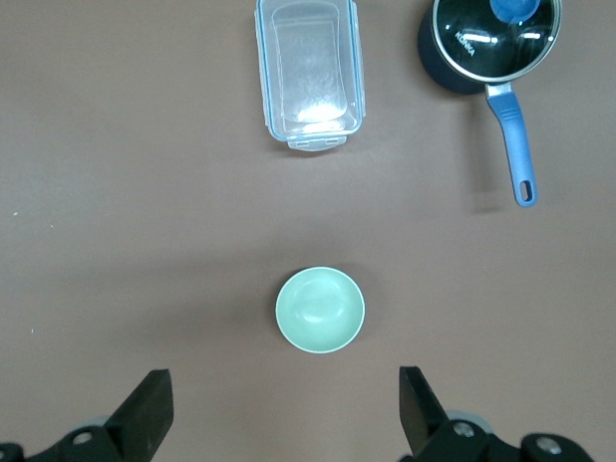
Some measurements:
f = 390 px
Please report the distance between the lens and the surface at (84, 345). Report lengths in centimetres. 63.4 centimetres
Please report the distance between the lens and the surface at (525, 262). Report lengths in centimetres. 62.5 centimetres
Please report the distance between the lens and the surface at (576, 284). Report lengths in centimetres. 62.9 centimetres
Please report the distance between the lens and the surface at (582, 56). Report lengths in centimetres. 59.4 centimetres
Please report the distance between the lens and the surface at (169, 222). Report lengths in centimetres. 61.6 centimetres
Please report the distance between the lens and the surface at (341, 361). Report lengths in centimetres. 64.1 centimetres
